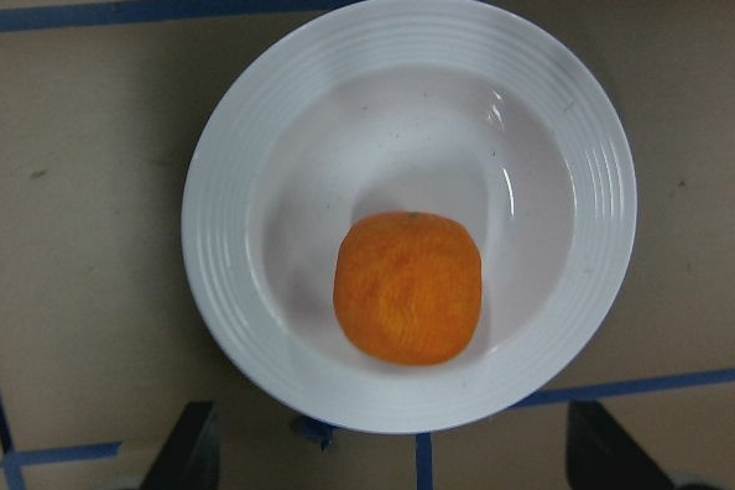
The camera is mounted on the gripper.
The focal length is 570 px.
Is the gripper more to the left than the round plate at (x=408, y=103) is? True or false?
True.

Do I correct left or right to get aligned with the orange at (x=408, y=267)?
right

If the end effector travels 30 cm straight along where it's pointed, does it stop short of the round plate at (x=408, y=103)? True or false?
False.

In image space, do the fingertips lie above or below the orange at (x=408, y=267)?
Below.

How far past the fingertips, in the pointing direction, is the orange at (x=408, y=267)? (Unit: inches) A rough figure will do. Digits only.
4

